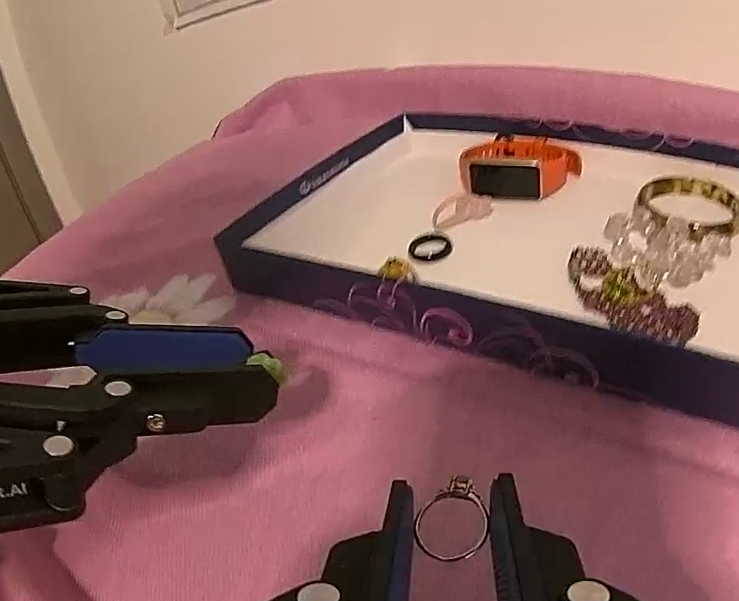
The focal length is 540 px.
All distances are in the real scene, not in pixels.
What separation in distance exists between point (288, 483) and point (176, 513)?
0.150 ft

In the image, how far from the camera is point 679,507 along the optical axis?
5.18 inches

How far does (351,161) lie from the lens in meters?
0.351

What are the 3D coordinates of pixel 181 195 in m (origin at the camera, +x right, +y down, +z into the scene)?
(-0.167, -0.094, 0.447)

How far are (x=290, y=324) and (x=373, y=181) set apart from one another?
0.148 m

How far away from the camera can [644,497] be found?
138mm

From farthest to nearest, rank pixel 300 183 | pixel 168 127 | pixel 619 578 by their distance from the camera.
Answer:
pixel 168 127 > pixel 300 183 > pixel 619 578

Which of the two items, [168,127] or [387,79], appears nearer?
[387,79]

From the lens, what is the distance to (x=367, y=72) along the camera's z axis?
0.489 m

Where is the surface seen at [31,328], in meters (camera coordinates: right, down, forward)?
(-0.114, 0.005, 0.153)

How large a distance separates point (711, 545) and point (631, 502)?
29 mm

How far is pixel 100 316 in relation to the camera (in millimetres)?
166

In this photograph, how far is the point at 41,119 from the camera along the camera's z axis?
3.660ft

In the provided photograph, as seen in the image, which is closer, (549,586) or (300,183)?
(549,586)

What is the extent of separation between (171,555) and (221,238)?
0.550 ft

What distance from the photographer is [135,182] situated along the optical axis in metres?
0.529

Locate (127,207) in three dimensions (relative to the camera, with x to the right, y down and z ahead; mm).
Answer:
(-228, -91, 465)

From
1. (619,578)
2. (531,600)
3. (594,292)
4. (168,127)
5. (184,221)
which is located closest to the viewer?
(531,600)

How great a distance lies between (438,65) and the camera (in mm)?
456

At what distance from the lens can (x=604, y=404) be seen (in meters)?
0.170

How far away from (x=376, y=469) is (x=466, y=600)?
0.057 metres

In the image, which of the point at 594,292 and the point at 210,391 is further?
the point at 594,292

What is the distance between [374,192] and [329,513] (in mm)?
230
